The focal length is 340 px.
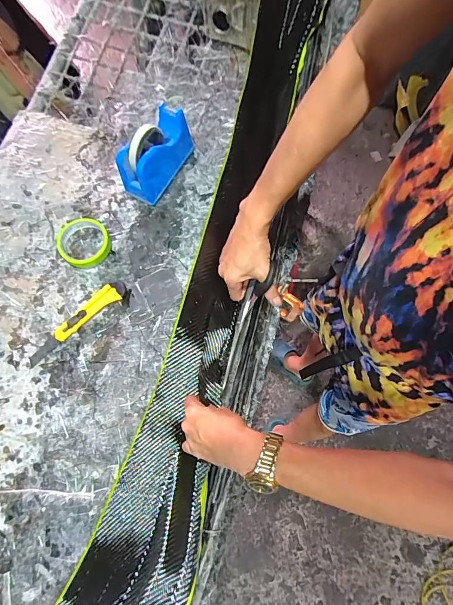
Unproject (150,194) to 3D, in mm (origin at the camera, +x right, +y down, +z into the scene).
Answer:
(-144, -198, 691)

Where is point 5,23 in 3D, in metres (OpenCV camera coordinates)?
(-0.795, -0.987, 1.396)

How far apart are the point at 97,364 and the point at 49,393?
92 millimetres

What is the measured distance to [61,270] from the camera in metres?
0.653

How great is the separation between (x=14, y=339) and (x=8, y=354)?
2.8cm

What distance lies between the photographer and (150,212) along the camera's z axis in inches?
27.16

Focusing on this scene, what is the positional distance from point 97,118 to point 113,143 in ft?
0.265

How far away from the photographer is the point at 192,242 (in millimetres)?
676

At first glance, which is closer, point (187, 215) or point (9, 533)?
point (9, 533)

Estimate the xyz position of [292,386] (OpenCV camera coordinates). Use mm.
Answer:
(270, 348, 1320)

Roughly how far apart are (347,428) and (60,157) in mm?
847

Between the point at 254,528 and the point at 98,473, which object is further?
the point at 254,528

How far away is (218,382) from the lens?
20.70 inches

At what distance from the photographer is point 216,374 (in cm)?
52.8

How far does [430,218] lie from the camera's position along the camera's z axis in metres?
0.297

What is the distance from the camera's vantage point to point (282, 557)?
108.3cm

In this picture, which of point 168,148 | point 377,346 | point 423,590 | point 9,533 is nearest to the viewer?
point 377,346

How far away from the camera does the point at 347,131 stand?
1.413 ft

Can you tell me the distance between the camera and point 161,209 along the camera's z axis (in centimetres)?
69.4

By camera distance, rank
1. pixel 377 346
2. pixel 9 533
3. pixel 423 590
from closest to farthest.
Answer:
pixel 377 346 → pixel 9 533 → pixel 423 590

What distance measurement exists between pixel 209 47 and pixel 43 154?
44.1 centimetres

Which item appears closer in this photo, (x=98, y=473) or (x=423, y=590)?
(x=98, y=473)

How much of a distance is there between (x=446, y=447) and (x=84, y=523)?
1346 mm
